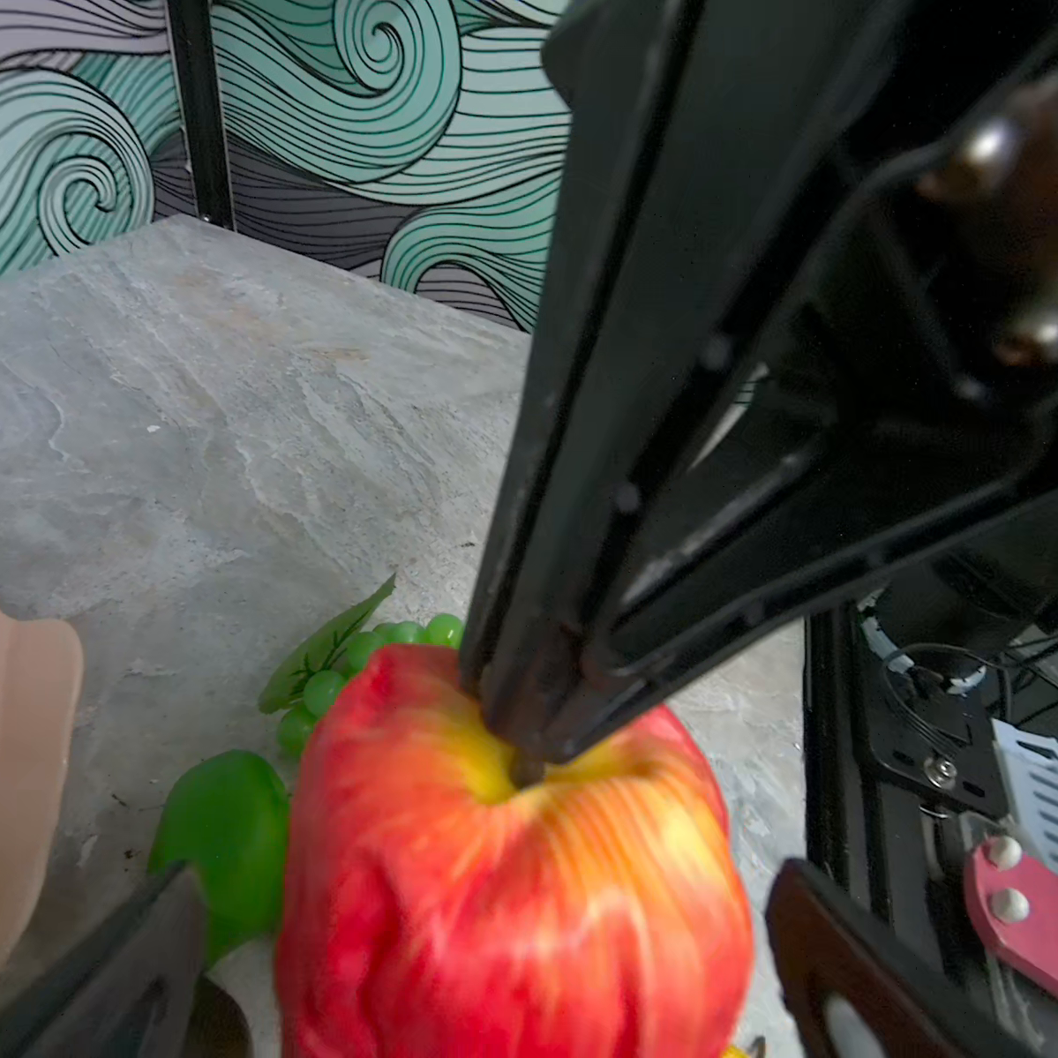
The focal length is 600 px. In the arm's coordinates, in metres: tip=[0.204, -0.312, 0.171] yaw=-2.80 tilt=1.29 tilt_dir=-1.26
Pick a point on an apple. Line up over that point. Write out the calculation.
Apple: at (511, 871)
Where the gripper would land: (479, 888)
Error right in the picture ~ 0.000 m
Error up in the picture ~ -0.009 m (as if seen from straight overhead; perspective puts the point's pixel above the landing spot)
Picture right, in the arm's axes = (cos(yaw), sin(yaw)) = (cos(-2.80), sin(-2.80)) = (-0.942, -0.335)
Picture up, in the arm's axes = (-sin(yaw), cos(yaw)) = (0.335, -0.942)
Move = error right * picture right + error up * picture up = 0.000 * (-0.942, -0.335) + (-0.009) * (0.335, -0.942) = (-0.003, 0.008) m
Target = tip + move = (0.204, -0.312) + (-0.003, 0.008) = (0.201, -0.304) m
Distance to move = sqrt((-0.003)**2 + 0.008**2) = 0.009 m
Lined up before moving (within 0.02 m)? 0.009 < 0.02, so yes
